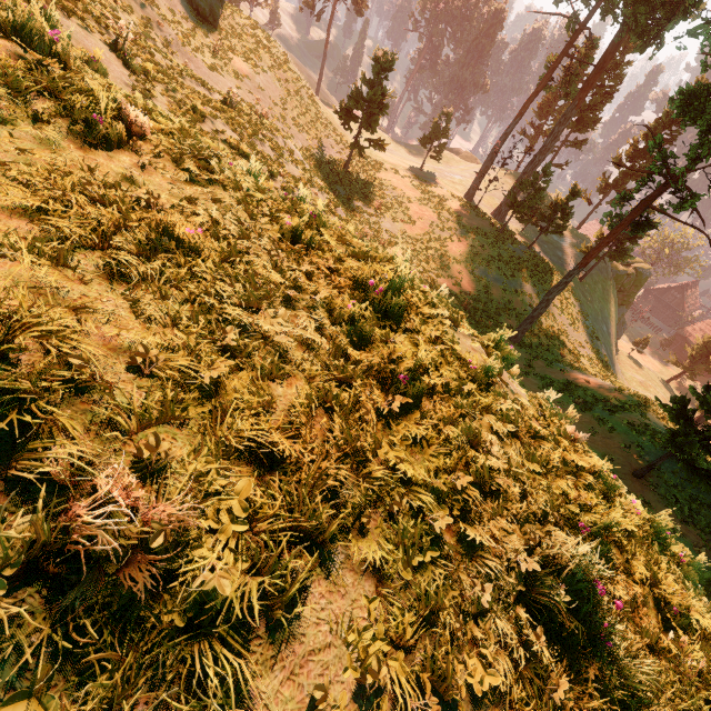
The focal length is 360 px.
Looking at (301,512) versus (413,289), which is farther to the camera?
(413,289)

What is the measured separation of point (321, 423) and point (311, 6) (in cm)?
6557

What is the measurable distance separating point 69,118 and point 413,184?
3455 centimetres

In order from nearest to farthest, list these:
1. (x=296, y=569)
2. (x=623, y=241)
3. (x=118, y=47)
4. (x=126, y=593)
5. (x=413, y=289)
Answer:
(x=126, y=593) < (x=296, y=569) < (x=413, y=289) < (x=118, y=47) < (x=623, y=241)

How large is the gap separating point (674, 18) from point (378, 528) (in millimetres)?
36209

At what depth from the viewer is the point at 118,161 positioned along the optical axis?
293 centimetres

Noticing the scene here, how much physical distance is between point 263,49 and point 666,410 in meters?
34.7

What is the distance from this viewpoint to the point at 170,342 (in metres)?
1.90

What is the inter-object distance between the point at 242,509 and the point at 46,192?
7.11 feet

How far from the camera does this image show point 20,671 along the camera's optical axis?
981 millimetres

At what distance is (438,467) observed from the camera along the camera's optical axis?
2.60 meters

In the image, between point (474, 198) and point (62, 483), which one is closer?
point (62, 483)

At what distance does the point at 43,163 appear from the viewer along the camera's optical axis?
2.35 m

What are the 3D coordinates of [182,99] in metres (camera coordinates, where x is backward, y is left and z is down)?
(-11.12, 5.41, -8.01)

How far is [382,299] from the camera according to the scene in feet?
11.3

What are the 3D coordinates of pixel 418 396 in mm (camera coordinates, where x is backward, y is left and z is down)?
(-2891, -510, 330)

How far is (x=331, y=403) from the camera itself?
7.64 ft

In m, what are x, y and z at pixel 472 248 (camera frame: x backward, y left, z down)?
(-29.42, -9.70, -8.87)

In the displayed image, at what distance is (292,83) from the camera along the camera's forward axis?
29547 millimetres

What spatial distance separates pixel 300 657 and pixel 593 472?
4.19m

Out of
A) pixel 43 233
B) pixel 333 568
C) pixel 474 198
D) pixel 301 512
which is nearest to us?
pixel 301 512

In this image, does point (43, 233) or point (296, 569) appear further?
point (43, 233)

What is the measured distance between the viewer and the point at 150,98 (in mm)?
9555
